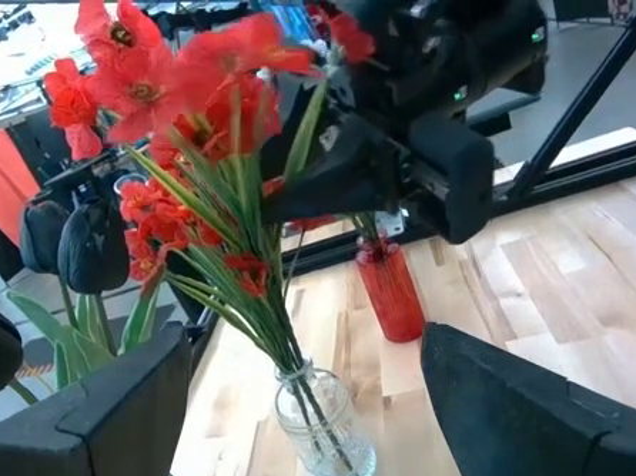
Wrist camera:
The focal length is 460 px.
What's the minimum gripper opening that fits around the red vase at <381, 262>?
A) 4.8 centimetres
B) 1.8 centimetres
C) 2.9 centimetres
A) 4.8 centimetres

